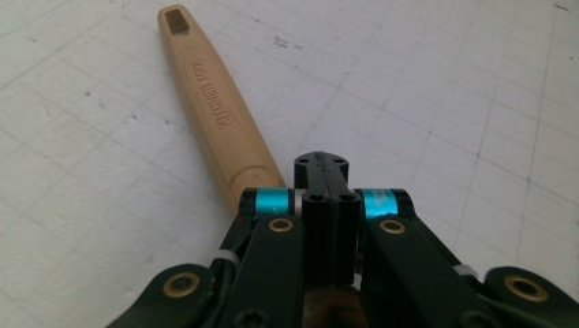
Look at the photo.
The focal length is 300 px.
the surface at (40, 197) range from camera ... 4.1 inches.
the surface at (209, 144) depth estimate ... 4.3 inches.
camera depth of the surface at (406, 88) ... 5.9 inches.
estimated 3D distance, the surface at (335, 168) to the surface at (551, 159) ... 4.6 inches.
